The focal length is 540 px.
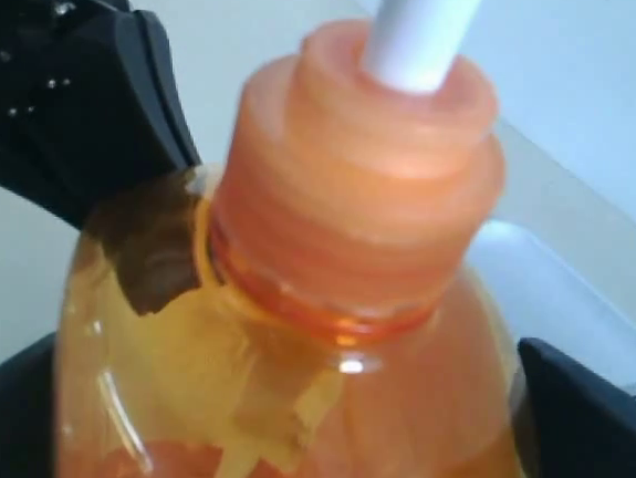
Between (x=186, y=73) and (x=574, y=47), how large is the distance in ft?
1.316

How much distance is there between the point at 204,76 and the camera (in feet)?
1.834

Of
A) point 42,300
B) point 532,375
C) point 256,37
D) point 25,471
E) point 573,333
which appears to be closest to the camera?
point 25,471

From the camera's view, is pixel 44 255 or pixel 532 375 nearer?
pixel 532 375

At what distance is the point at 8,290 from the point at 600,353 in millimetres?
387

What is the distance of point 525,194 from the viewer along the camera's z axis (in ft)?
1.795

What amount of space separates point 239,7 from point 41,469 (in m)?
0.748

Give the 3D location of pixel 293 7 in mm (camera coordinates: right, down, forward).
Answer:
(-36, -338, 790)

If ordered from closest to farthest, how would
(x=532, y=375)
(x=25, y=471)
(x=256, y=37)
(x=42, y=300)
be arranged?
(x=25, y=471) → (x=532, y=375) → (x=42, y=300) → (x=256, y=37)

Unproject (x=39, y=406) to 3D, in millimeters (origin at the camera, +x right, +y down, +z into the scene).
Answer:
(-38, 23, 75)

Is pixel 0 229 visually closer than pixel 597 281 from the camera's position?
Yes

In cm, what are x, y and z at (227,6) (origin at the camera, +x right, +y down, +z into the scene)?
(-12.2, -31.3, 72.7)

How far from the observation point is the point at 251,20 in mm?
712

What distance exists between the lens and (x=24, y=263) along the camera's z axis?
1.065ft

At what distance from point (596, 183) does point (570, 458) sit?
576mm

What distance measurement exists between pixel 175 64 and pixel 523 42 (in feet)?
1.262

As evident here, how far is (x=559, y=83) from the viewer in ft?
1.945

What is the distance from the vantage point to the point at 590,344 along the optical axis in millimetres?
399

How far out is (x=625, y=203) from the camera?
22.23 inches

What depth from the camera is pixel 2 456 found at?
0.069 m

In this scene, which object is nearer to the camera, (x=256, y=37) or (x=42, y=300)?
(x=42, y=300)

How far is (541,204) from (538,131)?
0.128 metres

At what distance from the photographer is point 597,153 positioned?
57.5 cm
